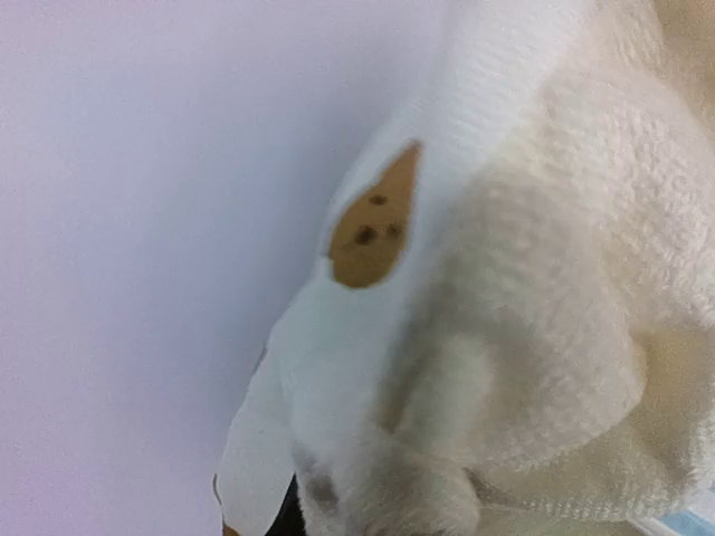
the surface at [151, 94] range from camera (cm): 36
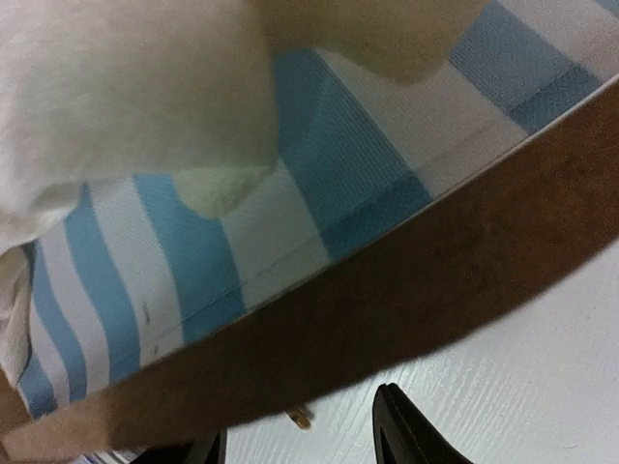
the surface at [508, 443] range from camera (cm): 14
